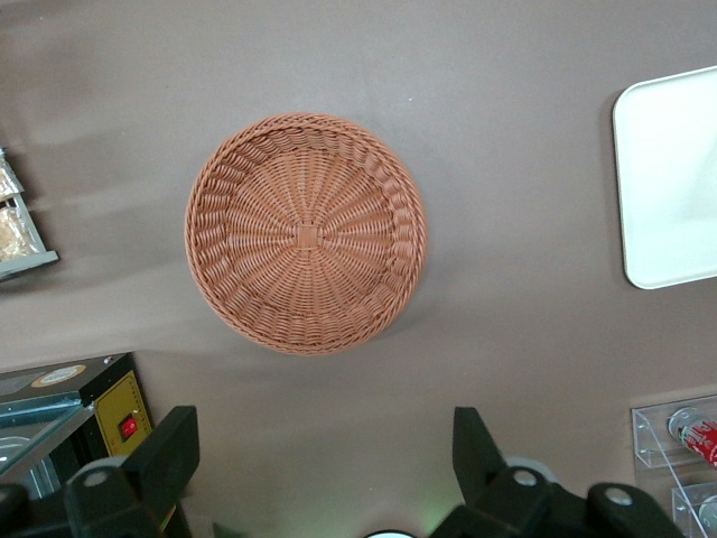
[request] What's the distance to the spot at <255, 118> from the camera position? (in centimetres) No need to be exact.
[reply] 54 cm
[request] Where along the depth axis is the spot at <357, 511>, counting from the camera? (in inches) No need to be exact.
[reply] 26 in
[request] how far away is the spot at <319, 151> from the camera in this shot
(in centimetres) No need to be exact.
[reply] 54 cm
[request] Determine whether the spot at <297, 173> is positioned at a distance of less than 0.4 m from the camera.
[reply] no
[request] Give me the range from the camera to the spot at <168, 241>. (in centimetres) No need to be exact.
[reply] 58 cm
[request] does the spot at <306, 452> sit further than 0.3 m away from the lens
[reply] yes
